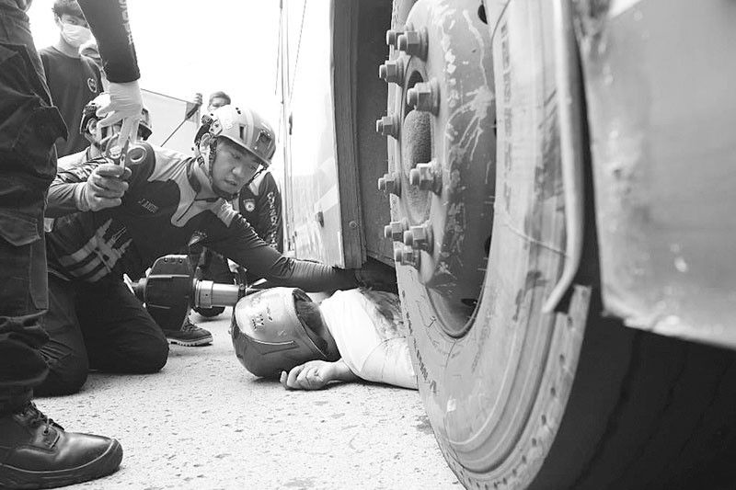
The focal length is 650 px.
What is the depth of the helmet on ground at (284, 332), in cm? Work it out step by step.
Endpoints: (230, 333), (316, 305)
True size: about 29.1 cm
Size in the image = sqrt((316 - 230)^2 + (333 - 305)^2) = 90 px
Distance from the camera = focal length * true size / size in the image = 650 * 29.1 / 90 = 210.2 cm
